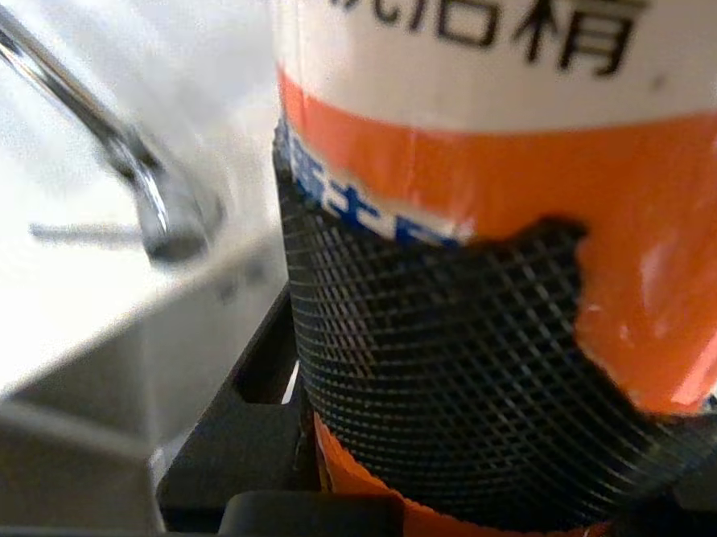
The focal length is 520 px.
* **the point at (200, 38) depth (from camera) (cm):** 43.0
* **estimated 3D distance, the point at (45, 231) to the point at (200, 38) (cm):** 22.9
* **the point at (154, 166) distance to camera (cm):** 40.9
